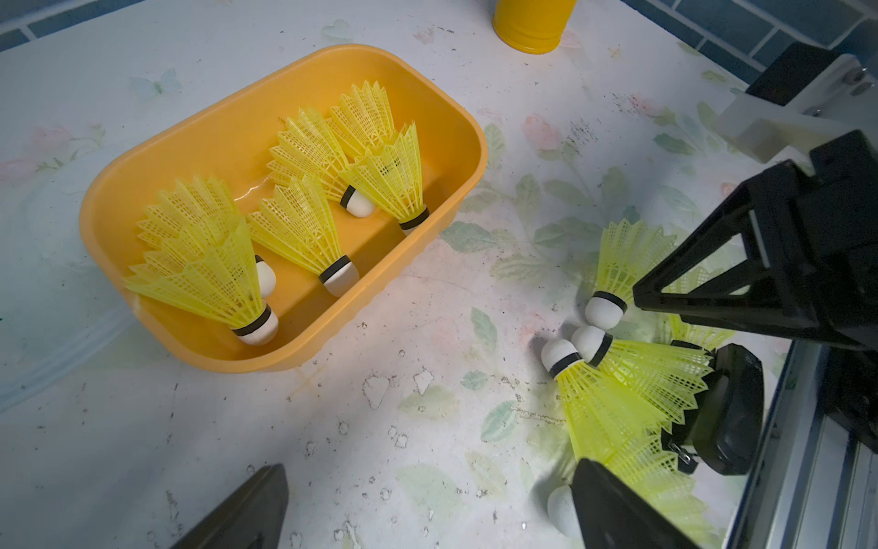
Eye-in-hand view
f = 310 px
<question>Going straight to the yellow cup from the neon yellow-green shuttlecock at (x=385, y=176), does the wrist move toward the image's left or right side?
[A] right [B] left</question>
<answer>A</answer>
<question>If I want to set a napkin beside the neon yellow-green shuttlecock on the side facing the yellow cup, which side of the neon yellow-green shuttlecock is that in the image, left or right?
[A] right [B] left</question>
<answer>A</answer>
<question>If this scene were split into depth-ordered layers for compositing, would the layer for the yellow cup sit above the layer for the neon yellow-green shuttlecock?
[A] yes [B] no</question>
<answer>B</answer>
